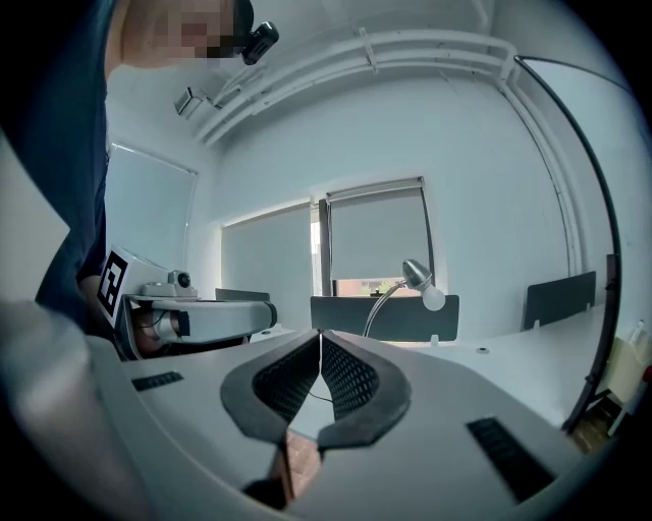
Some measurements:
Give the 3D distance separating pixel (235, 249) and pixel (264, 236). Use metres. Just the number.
0.46
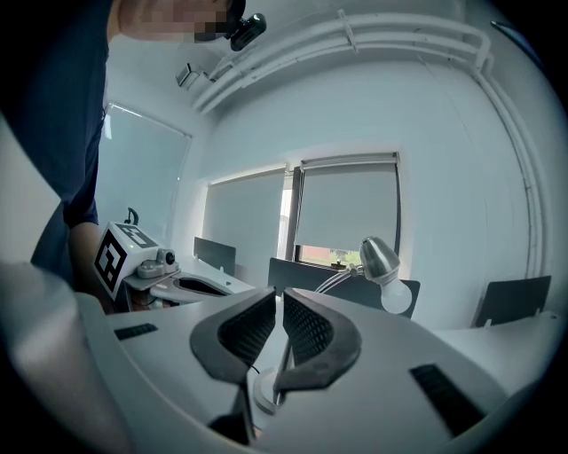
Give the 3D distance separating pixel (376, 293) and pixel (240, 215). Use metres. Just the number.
1.24
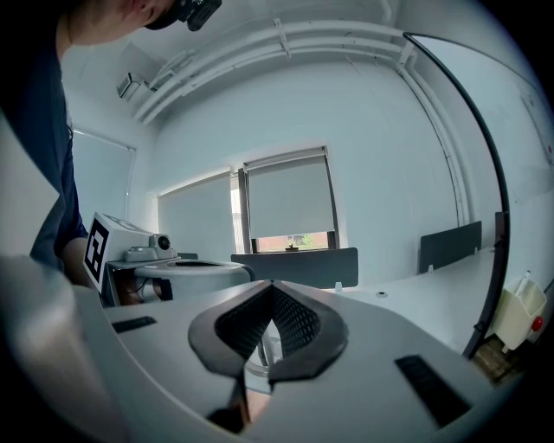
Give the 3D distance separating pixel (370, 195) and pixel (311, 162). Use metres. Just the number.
0.53
